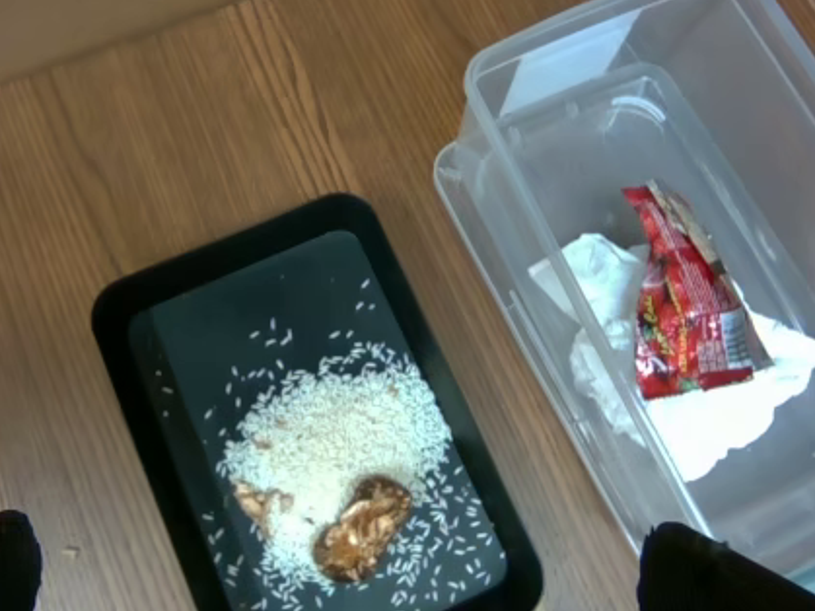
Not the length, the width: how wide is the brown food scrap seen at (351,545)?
Approx. 3.3 cm
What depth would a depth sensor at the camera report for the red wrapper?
Approx. 35.9 cm
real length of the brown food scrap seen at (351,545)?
Approx. 6.8 cm
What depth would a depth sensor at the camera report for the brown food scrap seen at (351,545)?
Approx. 38.0 cm
